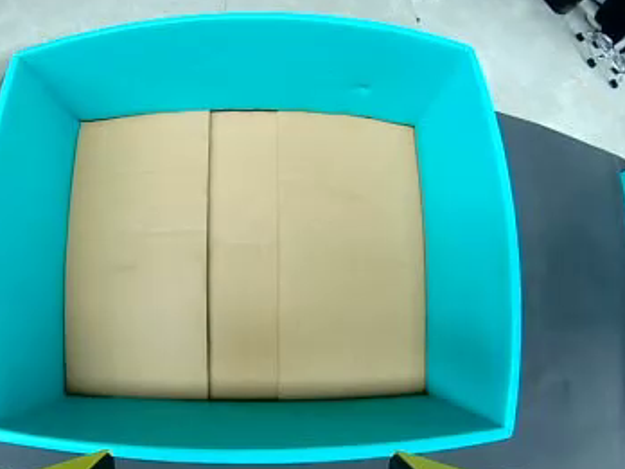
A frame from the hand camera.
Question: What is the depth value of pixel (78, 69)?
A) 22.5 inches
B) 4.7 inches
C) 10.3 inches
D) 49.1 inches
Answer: C

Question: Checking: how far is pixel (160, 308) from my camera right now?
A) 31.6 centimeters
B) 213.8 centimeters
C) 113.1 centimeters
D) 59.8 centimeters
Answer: A

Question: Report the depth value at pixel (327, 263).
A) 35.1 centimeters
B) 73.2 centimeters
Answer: A

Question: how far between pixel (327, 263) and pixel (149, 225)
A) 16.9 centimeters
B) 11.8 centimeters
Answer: A

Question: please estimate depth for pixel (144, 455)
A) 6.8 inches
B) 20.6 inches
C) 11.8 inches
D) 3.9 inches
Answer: A

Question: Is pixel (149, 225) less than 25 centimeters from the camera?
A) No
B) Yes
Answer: A

